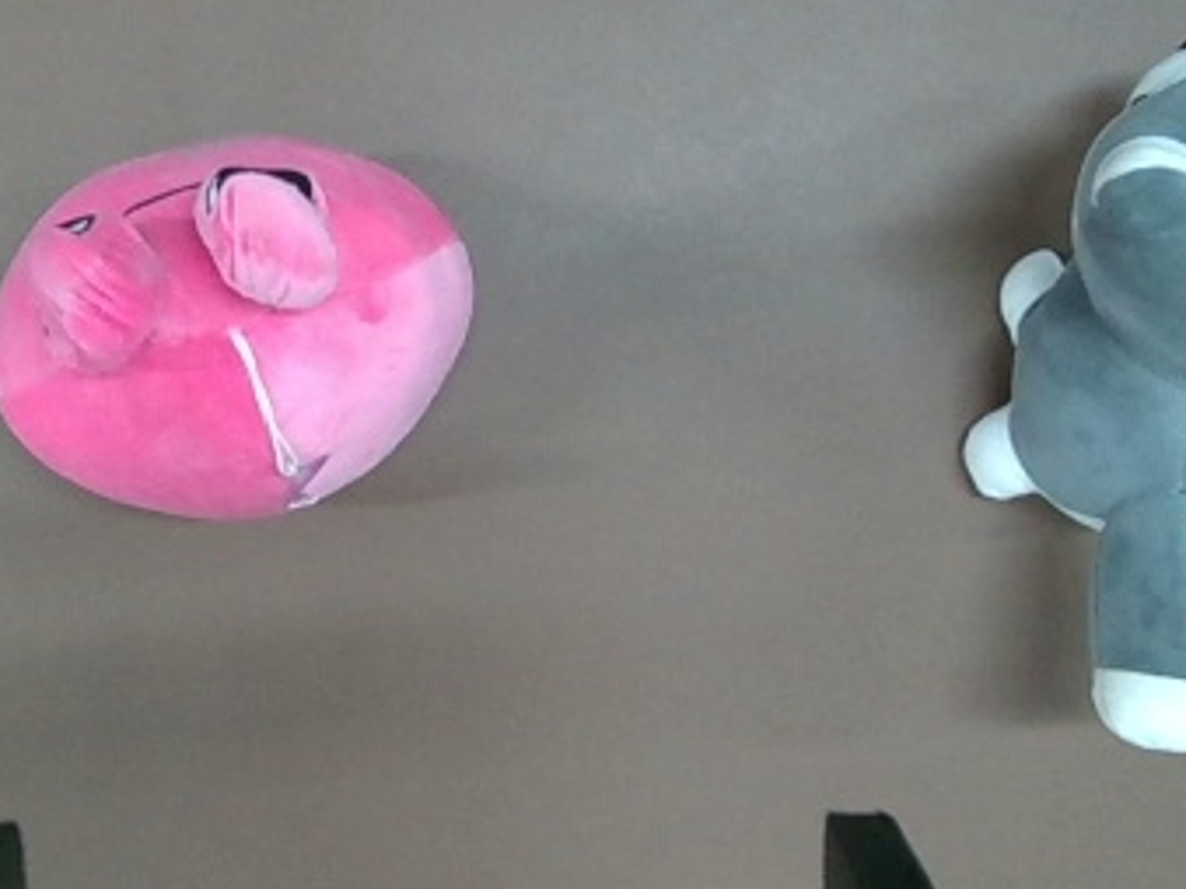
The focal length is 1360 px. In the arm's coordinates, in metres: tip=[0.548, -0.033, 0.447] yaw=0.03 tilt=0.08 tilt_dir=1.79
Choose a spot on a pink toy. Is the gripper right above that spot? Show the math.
Pink toy: pixel (232, 323)
Going straight down, the gripper lands at: (499, 444)
Error right in the picture ≈ -0.085 m
Error up in the picture ≈ 0.059 m
Picture right, in the arm's axes = (cos(yaw), sin(yaw)) = (cos(0.03), sin(0.03)) = (1.000, 0.030)
Picture up, in the arm's axes = (-sin(yaw), cos(yaw)) = (-0.030, 1.000)
Move = error right · picture right + error up · picture up = -0.085 · (1.000, 0.030) + 0.059 · (-0.030, 1.000) = (-0.087, 0.056) m
Goal = tip + move = (0.548, -0.033) + (-0.087, 0.056) = (0.461, 0.023) m
Distance to move = √((-0.087)² + 0.056²) = 0.103 m
Lined up (within 0.02 m)? 0.103 ≥ 0.02, so no
